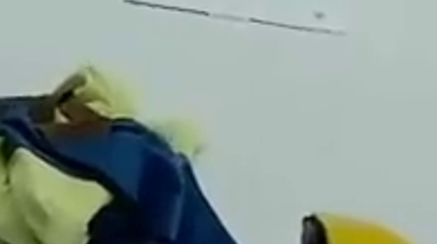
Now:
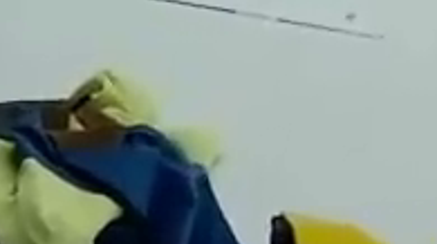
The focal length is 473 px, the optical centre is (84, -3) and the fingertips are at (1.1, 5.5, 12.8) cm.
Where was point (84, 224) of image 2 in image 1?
[77, 210]
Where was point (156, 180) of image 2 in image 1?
[145, 167]
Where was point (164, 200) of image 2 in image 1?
[153, 185]
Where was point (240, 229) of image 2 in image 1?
[226, 214]
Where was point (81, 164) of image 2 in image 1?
[71, 154]
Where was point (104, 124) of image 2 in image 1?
[88, 117]
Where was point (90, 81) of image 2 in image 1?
[73, 77]
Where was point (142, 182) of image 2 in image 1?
[131, 169]
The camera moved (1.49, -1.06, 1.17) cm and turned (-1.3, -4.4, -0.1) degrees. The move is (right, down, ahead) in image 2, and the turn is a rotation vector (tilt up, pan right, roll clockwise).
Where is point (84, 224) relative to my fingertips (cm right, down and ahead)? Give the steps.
Same point in image 1: (77, 210)
Lens distortion: large, but it mostly cancels out here
Corrected for the turn = (77, 210) rotated by (1.3, 4.4, 0.1) degrees = (113, 198)
Disparity in x = 113 - 84 = 29 px
Pixels from centre = 113 - 84 = 29 px
Depth = (focal length * move right - pixels from centre * move ahead) / disparity = (473 * 1.49 - 29 * 1.17) / 29 = (704.77 - 33.93) / 29 = 670.84 / 29 = 23.1 cm
Right of the camera: about 0.0 cm
Down from the camera: about 12.2 cm
From the fingertips = (right, down, depth) - fingertips = (0.0, 12.2, 23.1) - (1.1, 5.5, 12.8) = (-1.1, 6.7, 10.3) cm
Between the fingers? no
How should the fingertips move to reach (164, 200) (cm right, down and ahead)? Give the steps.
Same point in image 1: (153, 185)
Lens distortion: too large to triangulate
Depth by eye: about 25.2 cm
Right of the camera: about 4.6 cm
Down from the camera: about 11.7 cm
From the fingertips = (right, down, depth) - fingertips = (4.6, 11.7, 25.2) - (1.1, 5.5, 12.8) = (3.5, 6.2, 12.4) cm
Between the fingers? no
